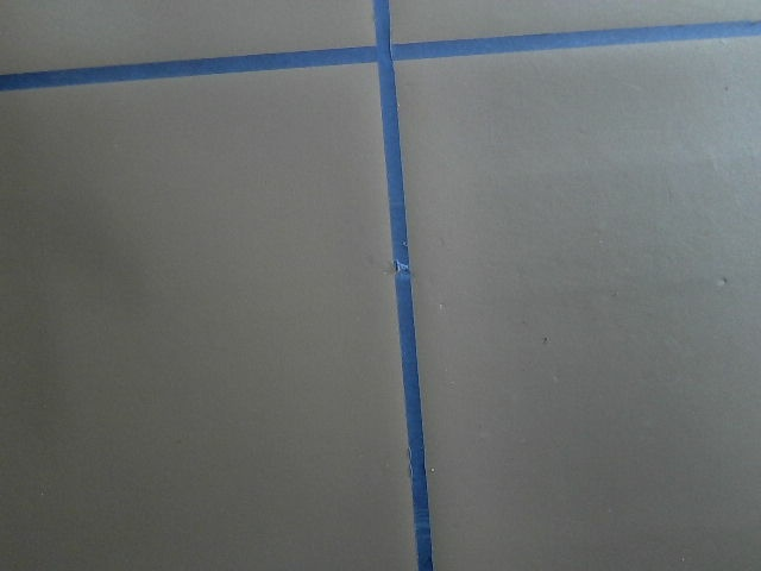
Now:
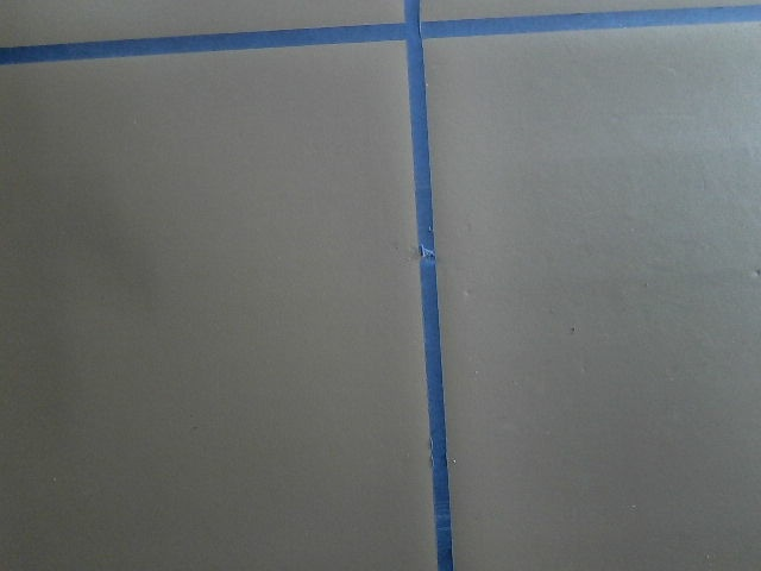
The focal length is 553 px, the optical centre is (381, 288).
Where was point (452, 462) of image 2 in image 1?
[430, 471]
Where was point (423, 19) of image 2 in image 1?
[394, 42]
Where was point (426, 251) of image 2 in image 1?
[401, 266]
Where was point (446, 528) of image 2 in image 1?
[426, 536]
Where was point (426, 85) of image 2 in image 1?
[398, 105]
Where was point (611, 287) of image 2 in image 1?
[582, 297]
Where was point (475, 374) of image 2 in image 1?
[451, 384]
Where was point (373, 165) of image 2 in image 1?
[348, 183]
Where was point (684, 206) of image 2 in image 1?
[651, 218]
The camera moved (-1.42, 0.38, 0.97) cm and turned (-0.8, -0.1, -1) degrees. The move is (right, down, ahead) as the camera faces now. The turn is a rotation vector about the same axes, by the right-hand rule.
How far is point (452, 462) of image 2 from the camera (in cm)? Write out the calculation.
Same point in image 1: (430, 471)
Lens distortion: small
With the camera's turn undone = (430, 471) rotated by (0.8, 0.1, 1) degrees = (428, 463)
Disparity in x = 428 - 452 = -24 px
Pixels from centre = 428 - 381 = 47 px
Depth = (focal length * move right - pixels from centre * move ahead) / disparity = (553 * (-1.42) - 47 * 0.97) / (-24) = (-785.26 - 45.59) / (-24) = -830.85 / (-24) = 34.6 cm
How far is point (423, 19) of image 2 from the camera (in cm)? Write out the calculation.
Same point in image 1: (394, 42)
Lens distortion: small
With the camera's turn undone = (394, 42) rotated by (0.8, 0.1, 1) degrees = (399, 33)
Disparity in x = 399 - 423 = -24 px
Pixels from centre = 399 - 381 = 18 px
Depth = (focal length * move right - pixels from centre * move ahead) / disparity = (553 * (-1.42) - 18 * 0.97) / (-24) = (-785.26 - 17.46) / (-24) = -802.72 / (-24) = 33.4 cm
